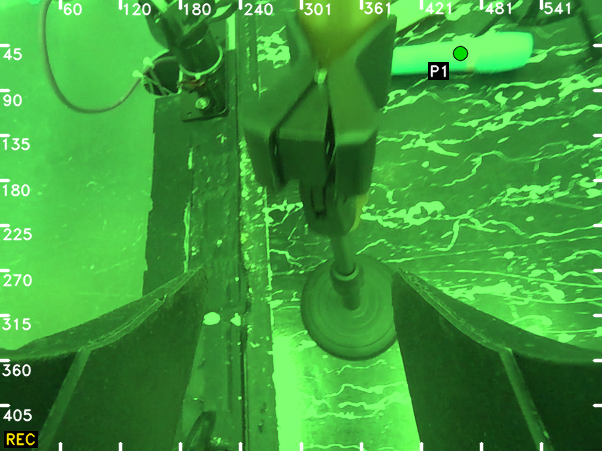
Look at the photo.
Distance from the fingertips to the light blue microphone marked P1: 43.0cm.
